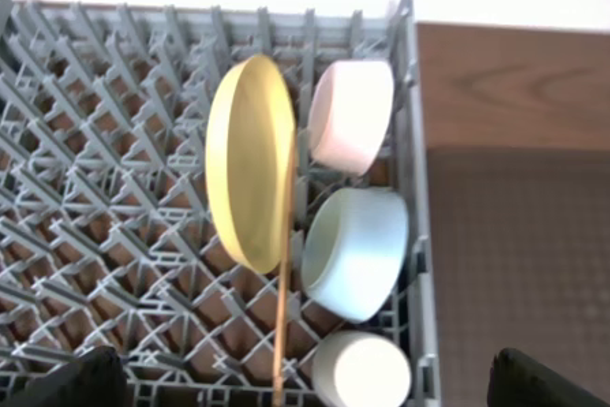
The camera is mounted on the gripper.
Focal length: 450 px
I need to move sideways to line up with the white bowl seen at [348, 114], and the move is 4.2cm right.
Relative to the end effector, the plate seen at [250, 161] falls on the left.
Measured along the approach axis, the fingertips are short of the white bowl by 32.3cm.
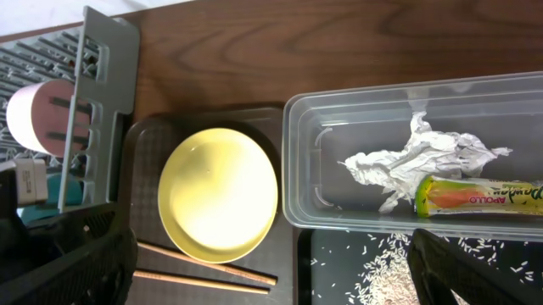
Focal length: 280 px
I need to move sideways to line up with the crumpled tissue, and the move is 15.5cm right.
Relative to the end effector, the green-and-orange wrapper falls on the right.
Measured along the approach axis, the fingertips are short of the green-and-orange wrapper by 16.5cm.
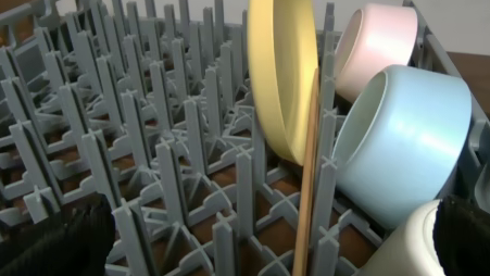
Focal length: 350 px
I need to move sideways to line up with the wooden chopstick seen at [306, 210], and the move is 2.7cm right.
Relative to the end effector, the plate seen at [284, 58] falls on the right.
Measured along the approach axis, the fingertips are short of the plate seen at [284, 58] by 25.4cm.
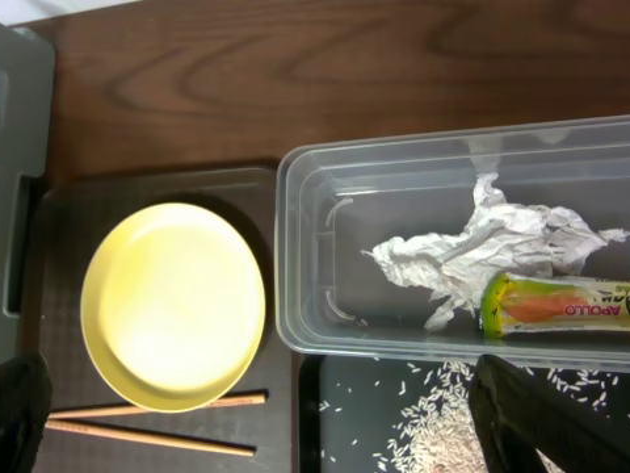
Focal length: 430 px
I need to move sideways to line up with the crumpled tissue, and the move is 15.3cm right.
Relative to the end effector, the green-and-orange wrapper falls on the right.
Measured along the approach axis, the fingertips are short of the crumpled tissue by 20.3cm.
